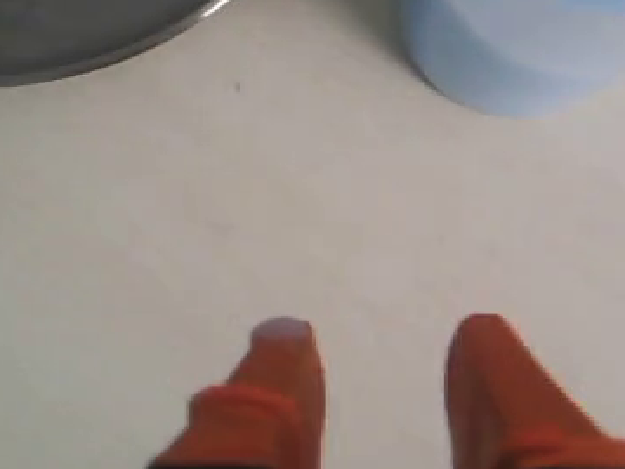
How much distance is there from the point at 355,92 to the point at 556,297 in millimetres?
106

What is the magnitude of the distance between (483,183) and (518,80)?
2.78 inches

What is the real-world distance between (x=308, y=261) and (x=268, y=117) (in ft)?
0.181

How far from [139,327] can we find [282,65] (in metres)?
0.107

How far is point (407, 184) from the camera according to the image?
315mm

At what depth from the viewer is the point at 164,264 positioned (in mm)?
314

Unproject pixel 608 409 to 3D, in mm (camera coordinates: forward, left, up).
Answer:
(313, -107, -63)

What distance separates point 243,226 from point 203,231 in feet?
0.047

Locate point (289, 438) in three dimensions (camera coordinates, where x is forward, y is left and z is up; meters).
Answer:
(0.096, 0.002, -0.022)

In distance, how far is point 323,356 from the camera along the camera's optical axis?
1.028ft

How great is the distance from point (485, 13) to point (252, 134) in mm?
123

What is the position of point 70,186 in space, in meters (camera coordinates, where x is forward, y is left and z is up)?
(0.315, 0.086, 0.018)

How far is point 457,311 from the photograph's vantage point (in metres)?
0.314

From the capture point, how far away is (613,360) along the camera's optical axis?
12.35 inches

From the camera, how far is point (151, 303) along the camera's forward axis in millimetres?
314

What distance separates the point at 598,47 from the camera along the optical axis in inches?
7.83

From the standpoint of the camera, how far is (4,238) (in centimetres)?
31.4

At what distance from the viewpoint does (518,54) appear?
0.223 meters
